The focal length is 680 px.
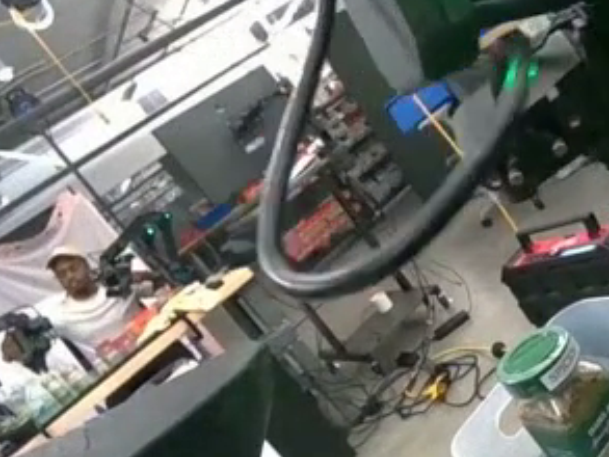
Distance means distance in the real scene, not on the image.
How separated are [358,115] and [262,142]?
210.5 cm

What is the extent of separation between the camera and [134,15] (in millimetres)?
4972

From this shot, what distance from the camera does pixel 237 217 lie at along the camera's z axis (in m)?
3.390

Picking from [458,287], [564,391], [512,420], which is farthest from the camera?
[458,287]

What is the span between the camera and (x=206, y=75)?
5.043 m

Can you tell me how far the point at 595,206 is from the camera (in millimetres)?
3302

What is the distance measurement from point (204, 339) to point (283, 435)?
68.2 centimetres

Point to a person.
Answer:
(77, 296)

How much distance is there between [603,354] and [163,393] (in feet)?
1.300

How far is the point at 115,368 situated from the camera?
2730 millimetres

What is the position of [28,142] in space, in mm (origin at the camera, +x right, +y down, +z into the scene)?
(-1672, -529, 4584)

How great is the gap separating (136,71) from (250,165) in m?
1.940

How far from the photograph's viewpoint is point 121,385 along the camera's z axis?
2690 mm

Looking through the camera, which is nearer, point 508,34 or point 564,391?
point 508,34

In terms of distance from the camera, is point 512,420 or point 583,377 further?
point 512,420

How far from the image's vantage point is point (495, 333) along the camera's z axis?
2.838 meters

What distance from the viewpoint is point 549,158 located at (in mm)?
235

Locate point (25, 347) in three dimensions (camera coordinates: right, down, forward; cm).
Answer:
(-109.0, 48.3, 293.3)
